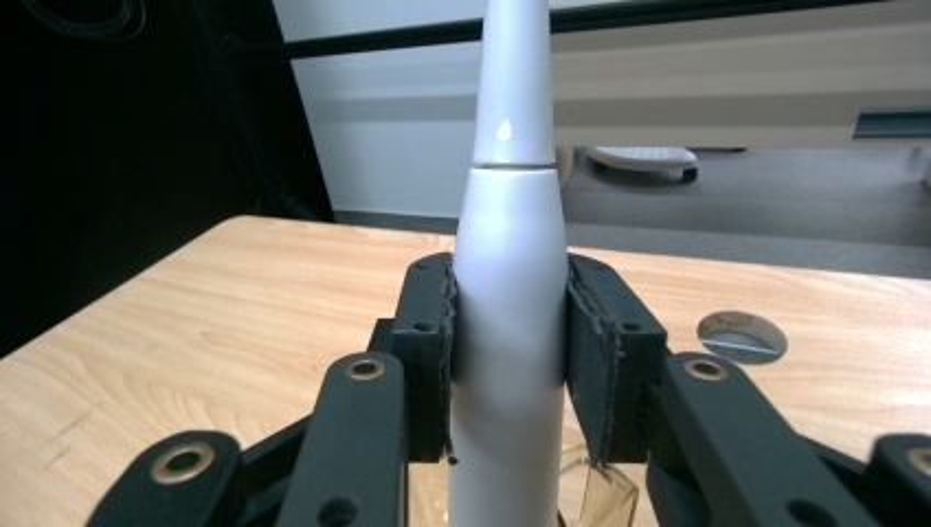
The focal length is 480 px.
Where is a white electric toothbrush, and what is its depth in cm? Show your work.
Position in the image: (508, 264)
Opposite edges: (455, 262), (565, 264)
Apparent size = sqrt((565 - 455)^2 + (264 - 262)^2) = 110 px
True size ≈ 2.1 cm
Distance = focal length * true size / apparent size = 480 * 2.1 / 110 = 9.2 cm
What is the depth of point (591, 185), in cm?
173.6
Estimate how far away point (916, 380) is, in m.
0.252
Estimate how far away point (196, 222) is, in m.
1.369
